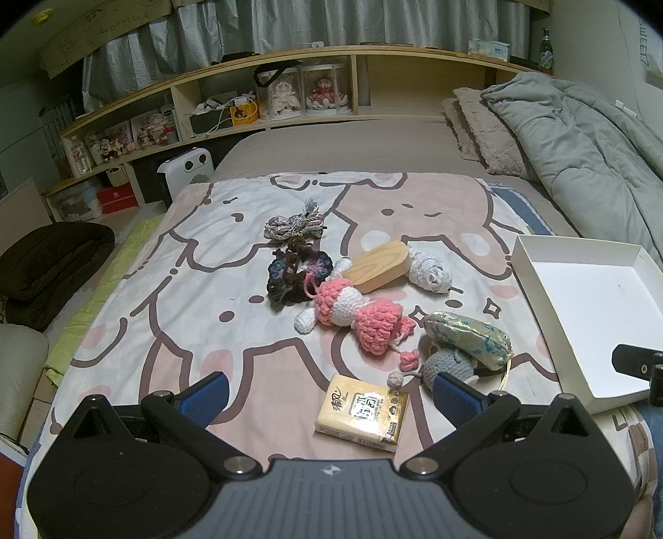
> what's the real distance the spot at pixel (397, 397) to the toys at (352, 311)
Roughly 10.7 centimeters.
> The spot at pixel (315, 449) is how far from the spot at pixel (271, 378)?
Roughly 8.9 centimeters.
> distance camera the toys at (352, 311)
Roughly 33.0 centimeters.
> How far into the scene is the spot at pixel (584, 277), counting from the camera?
Roughly 37.7 centimeters.
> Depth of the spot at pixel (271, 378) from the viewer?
Roughly 30.5 centimeters.
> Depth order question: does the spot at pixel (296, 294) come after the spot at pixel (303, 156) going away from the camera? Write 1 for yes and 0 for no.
0
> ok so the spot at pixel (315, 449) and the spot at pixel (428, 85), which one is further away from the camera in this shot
The spot at pixel (428, 85).
